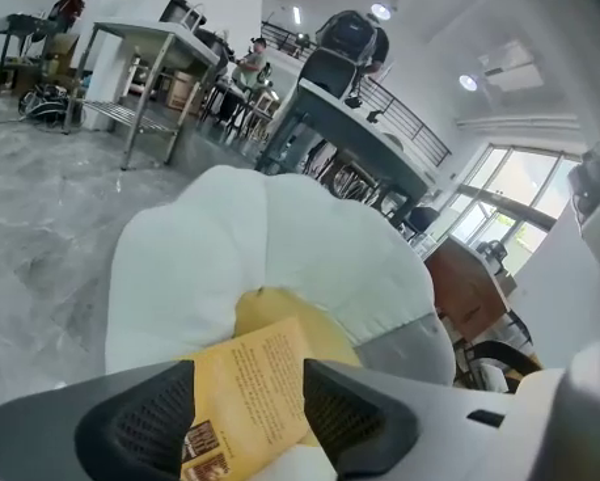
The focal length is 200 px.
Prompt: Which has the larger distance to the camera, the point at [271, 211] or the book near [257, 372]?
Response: The point at [271, 211]

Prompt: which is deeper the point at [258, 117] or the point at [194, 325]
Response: The point at [258, 117]

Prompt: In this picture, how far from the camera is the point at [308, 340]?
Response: 417 millimeters

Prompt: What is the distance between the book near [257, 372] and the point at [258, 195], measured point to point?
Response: 363 millimeters

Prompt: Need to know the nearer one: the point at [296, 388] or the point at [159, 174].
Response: The point at [296, 388]

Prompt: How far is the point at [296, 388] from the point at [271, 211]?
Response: 393 millimeters

